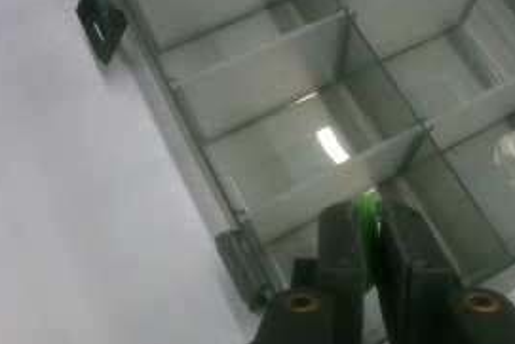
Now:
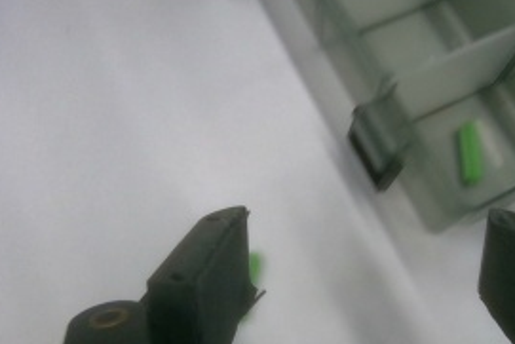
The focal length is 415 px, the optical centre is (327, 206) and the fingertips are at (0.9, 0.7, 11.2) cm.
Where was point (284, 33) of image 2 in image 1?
[164, 126]
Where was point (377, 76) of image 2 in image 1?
[228, 210]
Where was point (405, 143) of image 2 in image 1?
[261, 286]
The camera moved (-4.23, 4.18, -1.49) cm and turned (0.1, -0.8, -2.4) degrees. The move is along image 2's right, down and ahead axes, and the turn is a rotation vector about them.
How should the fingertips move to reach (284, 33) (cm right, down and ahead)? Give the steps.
Match in image 1: (164, 126)
Lens distortion: small
With the camera's turn undone = (164, 126) rotated by (-0.1, 0.8, 2.4) degrees = (174, 121)
Shift in x = 174 - 284 = -110 px
Pixels from centre = 174 - 327 = -153 px
Depth = (focal length * move right - pixels from centre * move ahead) / shift = (415 * (-4.23) - (-153) * (-1.49)) / (-110) = (-1755.45 - 227.97) / (-110) = -1983.42 / (-110) = 18.0 cm
Right of the camera = (x - centre x) * depth / focal length = (284 - 327) * 18.0 / 415 = -1.9 cm
Down from the camera = (y - centre y) * depth / focal length = (33 - 206) * 18.0 / 415 = -7.5 cm
Offset = (right, down, depth) - fingertips = (-1.9, -7.5, 18.0) - (0.9, 0.7, 11.2) = (-2.8, -8.2, 6.8) cm
Between the fingers? no
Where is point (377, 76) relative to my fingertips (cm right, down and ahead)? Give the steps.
Match in image 1: (228, 210)
Lens distortion: small
With the camera's turn undone = (228, 210) rotated by (-0.1, 0.8, 2.4) degrees = (234, 207)
Shift in x = 234 - 377 = -143 px
Pixels from centre = 234 - 327 = -93 px
Depth = (focal length * move right - pixels from centre * move ahead) / shift = (415 * (-4.23) - (-93) * (-1.49)) / (-143) = (-1755.45 - 138.57) / (-143) = -1894.02 / (-143) = 13.2 cm
Right of the camera = (x - centre x) * depth / focal length = (377 - 327) * 13.2 / 415 = 1.6 cm
Down from the camera = (y - centre y) * depth / focal length = (76 - 206) * 13.2 / 415 = -4.1 cm
Offset = (right, down, depth) - fingertips = (1.6, -4.1, 13.2) - (0.9, 0.7, 11.2) = (0.7, -4.8, 2.0) cm
Between the fingers? no
